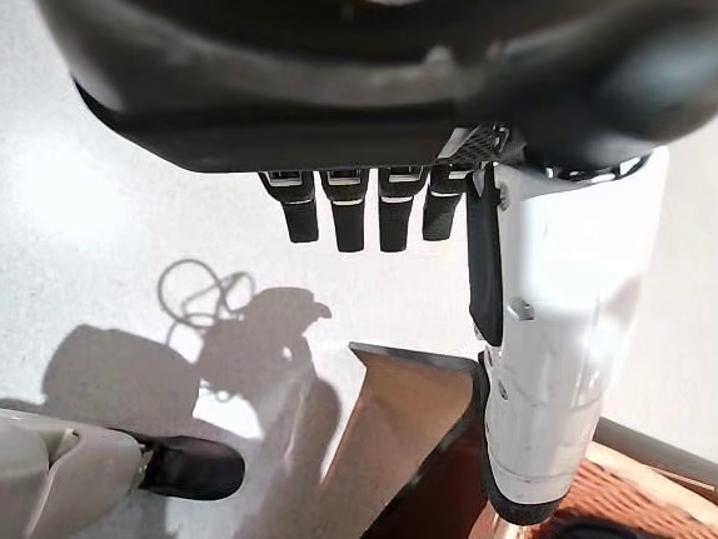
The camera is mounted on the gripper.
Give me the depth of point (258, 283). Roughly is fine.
21 inches.
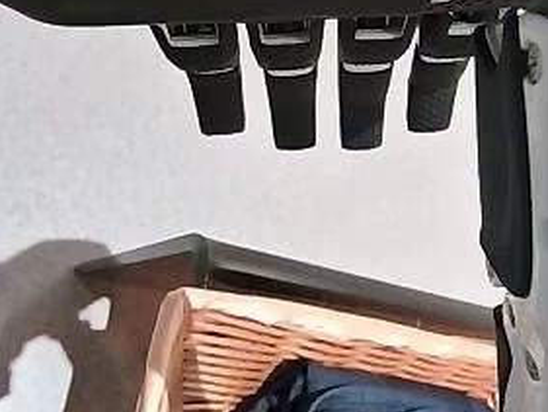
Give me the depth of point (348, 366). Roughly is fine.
12 inches.
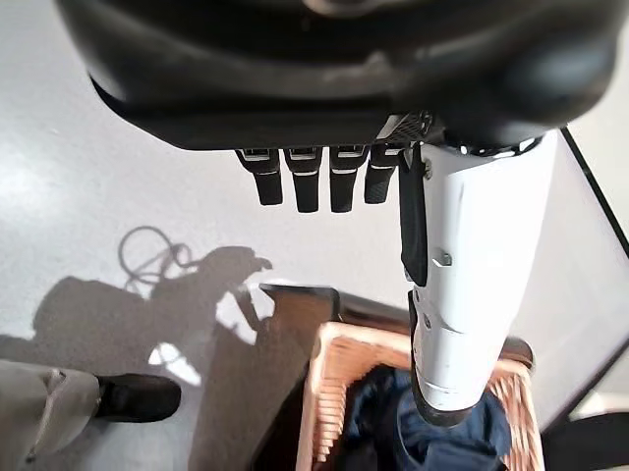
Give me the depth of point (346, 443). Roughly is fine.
10 inches.
